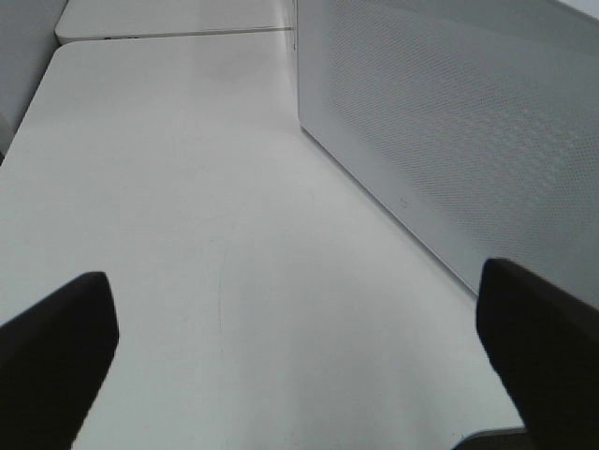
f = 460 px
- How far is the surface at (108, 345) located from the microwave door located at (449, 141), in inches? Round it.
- About 12 inches, straight-line.
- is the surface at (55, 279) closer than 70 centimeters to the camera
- yep
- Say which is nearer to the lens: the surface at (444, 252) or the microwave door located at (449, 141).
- The closer one is the microwave door located at (449, 141).
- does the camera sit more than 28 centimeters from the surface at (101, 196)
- yep
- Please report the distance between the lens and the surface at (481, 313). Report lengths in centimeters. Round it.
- Around 12 centimeters.
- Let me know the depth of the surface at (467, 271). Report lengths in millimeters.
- Looks like 407 millimeters.
